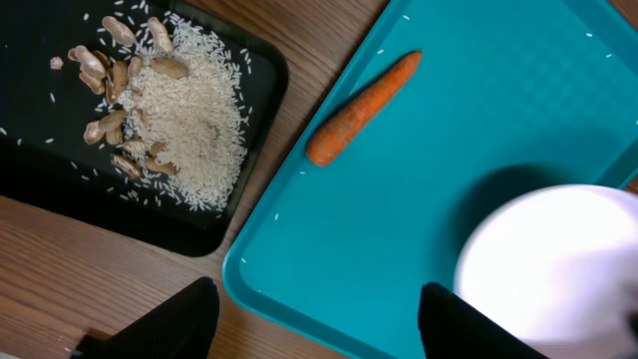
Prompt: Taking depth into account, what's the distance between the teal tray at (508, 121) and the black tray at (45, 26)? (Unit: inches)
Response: 15.8in

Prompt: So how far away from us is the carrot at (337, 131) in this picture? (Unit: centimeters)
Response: 26.8cm

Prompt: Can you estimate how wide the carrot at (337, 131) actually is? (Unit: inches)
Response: 0.8in

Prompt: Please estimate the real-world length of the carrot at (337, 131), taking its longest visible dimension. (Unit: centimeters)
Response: 12.6cm

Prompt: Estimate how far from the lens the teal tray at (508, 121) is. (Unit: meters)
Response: 0.307m

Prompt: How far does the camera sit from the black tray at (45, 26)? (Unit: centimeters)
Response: 24.7cm

